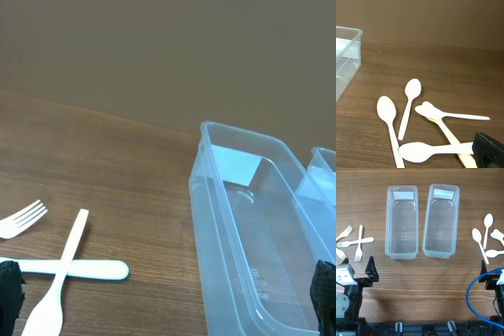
Seen from the gripper's frame, the fingertips reach the spoons near (398,156) by moving 0.2 cm left, 13.6 cm down and 10.0 cm forward.
